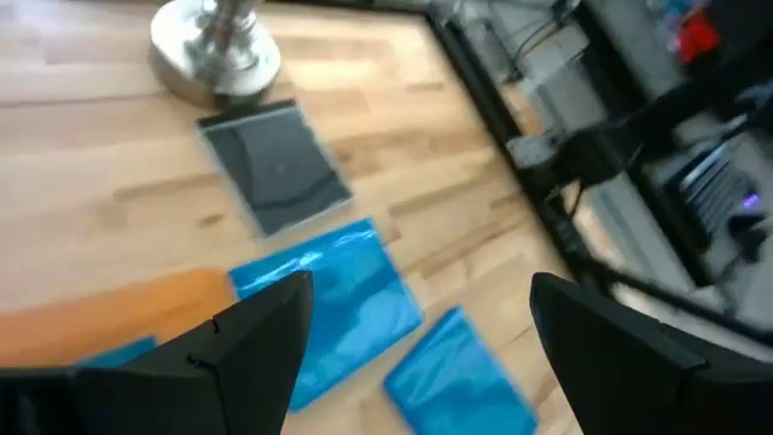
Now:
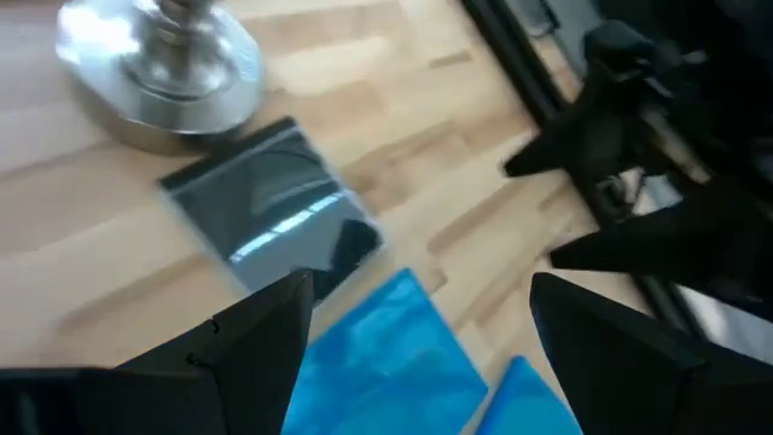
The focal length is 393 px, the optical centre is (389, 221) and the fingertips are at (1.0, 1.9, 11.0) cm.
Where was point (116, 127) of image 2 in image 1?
[173, 83]
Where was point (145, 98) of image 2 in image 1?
[199, 66]
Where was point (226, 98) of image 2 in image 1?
[250, 74]
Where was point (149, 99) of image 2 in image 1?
[201, 67]
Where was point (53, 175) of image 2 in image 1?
[126, 105]
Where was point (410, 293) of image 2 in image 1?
[367, 237]
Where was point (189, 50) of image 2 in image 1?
[231, 37]
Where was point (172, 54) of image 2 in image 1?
[220, 39]
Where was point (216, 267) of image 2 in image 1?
[227, 184]
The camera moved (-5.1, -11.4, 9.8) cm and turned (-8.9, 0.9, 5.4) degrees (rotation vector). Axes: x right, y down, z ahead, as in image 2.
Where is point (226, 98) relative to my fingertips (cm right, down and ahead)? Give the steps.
Same point in image 1: (250, 74)
Lens distortion: small
Corrected for the turn = (250, 74) rotated by (8.9, -0.9, -5.4) degrees = (215, 14)
Parallax in y = 14 − 98 = -84 px
Pixels from centre = 14 − 221 = -207 px
Depth = (focal length × move down − pixels from centre × move ahead) / parallax = (393 × (-11.4) − (-207) × 9.8) / (-84) = (-4480.2 − (-2028.6)) / (-84) = -2451.6 / (-84) = 29.2 cm
Right of the camera ≈ -12.3 cm
Down from the camera ≈ -9.2 cm
From the fingertips = (right, down, depth) − fingertips = (-12.3, -9.2, 29.2) − (1.0, 1.9, 11.0) = (-13.3, -11.1, 18.2) cm
Between the fingers? no
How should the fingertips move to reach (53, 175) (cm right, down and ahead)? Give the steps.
Same point in image 1: (126, 105)
Lens distortion: small
Corrected for the turn = (126, 105) rotated by (8.9, -0.9, -5.4) degrees = (88, 61)
Parallax in y = 61 − 175 = -114 px
Pixels from centre = 61 − 221 = -160 px
Depth = (focal length × move down − pixels from centre × move ahead) / parallax = (393 × (-11.4) − (-160) × 9.8) / (-114) = (-4480.2 − (-1568)) / (-114) = -2912.2 / (-114) = 25.5 cm
Right of the camera ≈ -22.2 cm
Down from the camera ≈ -3.0 cm
From the fingertips = (right, down, depth) − fingertips = (-22.2, -3.0, 25.5) − (1.0, 1.9, 11.0) = (-23.2, -4.9, 14.5) cm
Between the fingers? no
